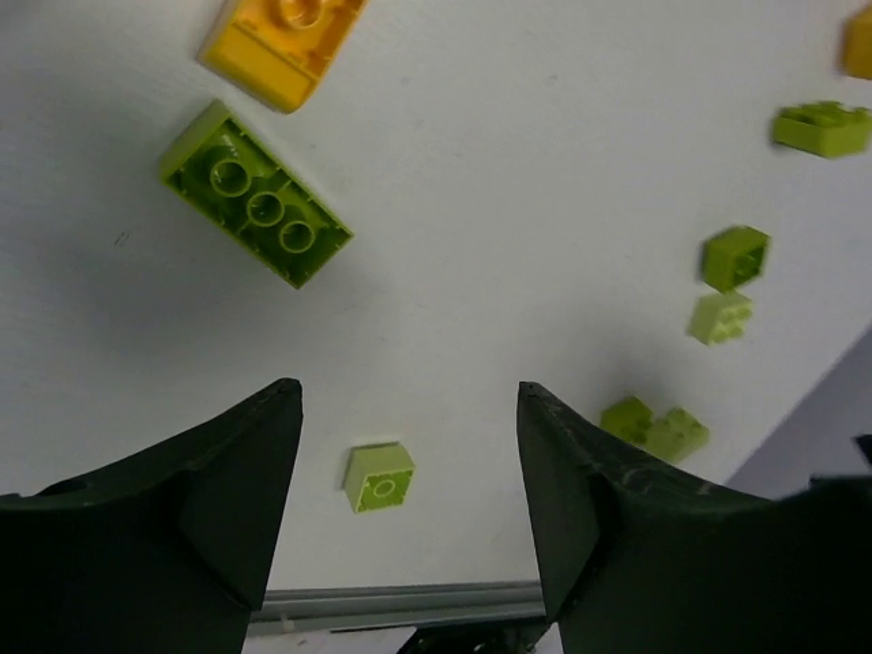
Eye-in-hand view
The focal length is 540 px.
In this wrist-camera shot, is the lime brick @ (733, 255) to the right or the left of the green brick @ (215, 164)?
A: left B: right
B
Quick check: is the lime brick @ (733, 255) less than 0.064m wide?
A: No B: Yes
B
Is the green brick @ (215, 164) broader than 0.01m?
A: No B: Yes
B
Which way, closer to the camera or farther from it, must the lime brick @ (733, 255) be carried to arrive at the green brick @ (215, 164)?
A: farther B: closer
B
